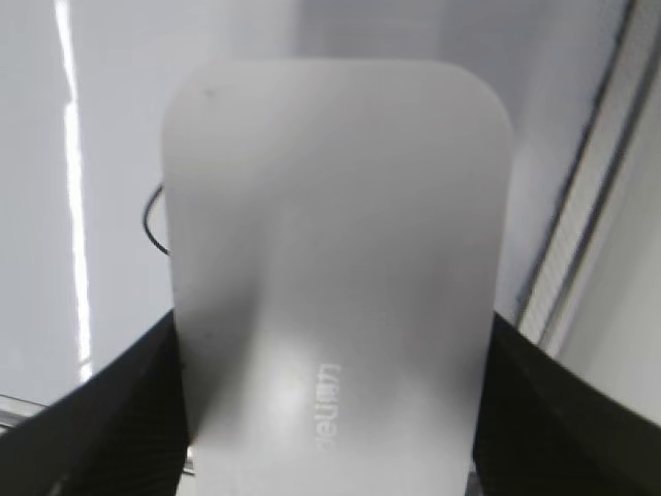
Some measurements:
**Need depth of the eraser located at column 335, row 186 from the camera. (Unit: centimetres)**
9.0 centimeters

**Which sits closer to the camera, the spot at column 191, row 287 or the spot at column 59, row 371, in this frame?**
the spot at column 191, row 287

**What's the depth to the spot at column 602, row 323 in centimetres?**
22.3 centimeters

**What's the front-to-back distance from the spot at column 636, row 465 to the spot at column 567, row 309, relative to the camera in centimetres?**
16.2 centimeters

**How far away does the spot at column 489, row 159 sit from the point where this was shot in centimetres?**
8.9 centimeters

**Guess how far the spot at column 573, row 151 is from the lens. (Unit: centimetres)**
19.2 centimeters

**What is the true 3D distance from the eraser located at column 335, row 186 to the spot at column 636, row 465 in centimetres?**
5.9 centimeters

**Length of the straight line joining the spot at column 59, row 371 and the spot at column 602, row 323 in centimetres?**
27.1 centimeters

